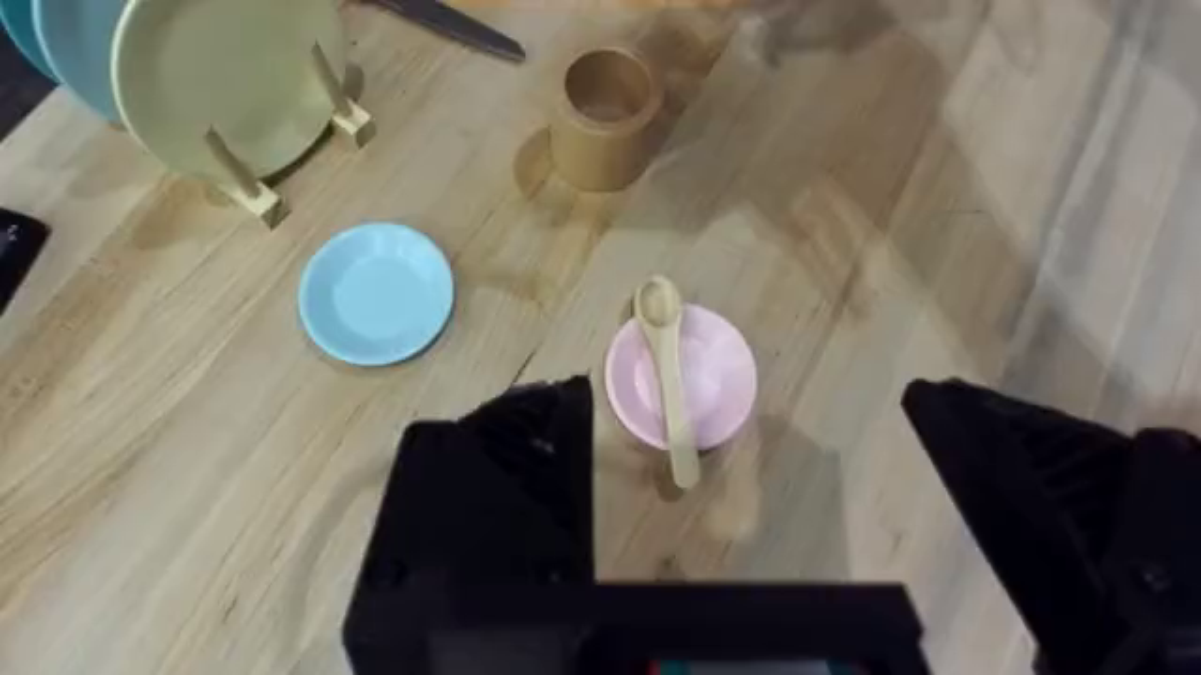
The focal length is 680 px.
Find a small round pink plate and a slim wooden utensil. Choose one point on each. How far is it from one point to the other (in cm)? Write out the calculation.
Small round pink plate: pixel (715, 359), depth ~ 36.1 cm
Slim wooden utensil: pixel (657, 299), depth ~ 36.4 cm
Difference across the image ~ 4.4 cm
Depth difference = 36.4 - 36.1 = 0.3 cm
Distance = sqrt(difference across the image**2 + depth difference**2) = sqrt(4.4**2 + 0.3**2) = 4.4 cm
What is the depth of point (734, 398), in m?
0.353
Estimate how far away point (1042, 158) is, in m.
0.419
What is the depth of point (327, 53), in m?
0.349
